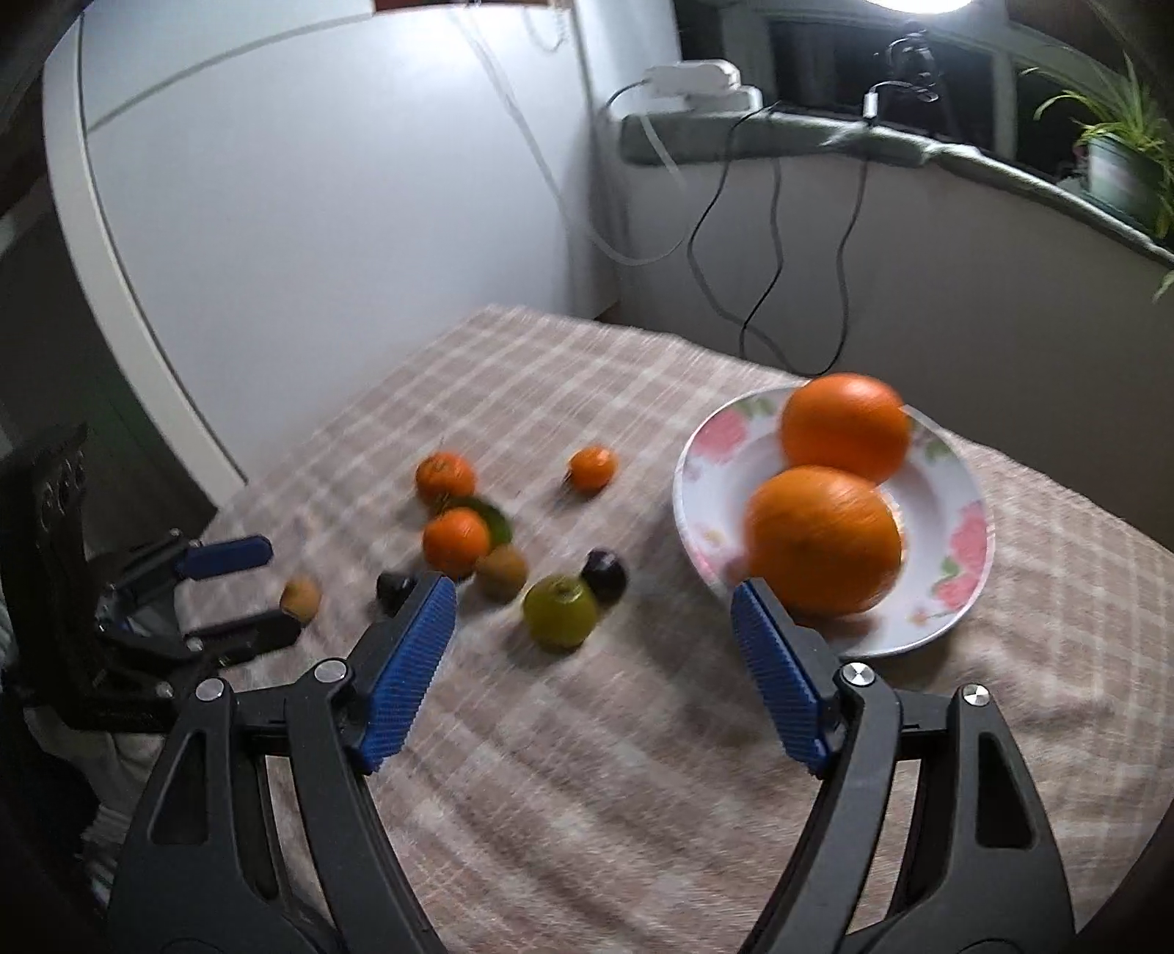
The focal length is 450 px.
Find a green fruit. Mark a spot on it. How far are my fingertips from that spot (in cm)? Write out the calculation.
Where the fingertips would meet: pixel (593, 587), depth ≈ 12.9 cm
Green fruit: pixel (560, 610), depth ≈ 18.9 cm
Forward = object depth − fingertip depth = 18.9 − 12.9 = 6.0 cm
Right of the fingertips ≈ -1.4 cm
Down from the fingertips ≈ 2.8 cm
Total distance = √(forward² + right² + down²) = √(6.0² + (-1.4)² + 2.8²) = 6.8 cm
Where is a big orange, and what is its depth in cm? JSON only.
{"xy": [825, 544], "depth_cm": 14.3}
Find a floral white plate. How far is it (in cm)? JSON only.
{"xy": [731, 455], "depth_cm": 24.7}
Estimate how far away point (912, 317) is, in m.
0.441
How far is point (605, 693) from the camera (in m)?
0.180
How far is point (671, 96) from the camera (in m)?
0.471
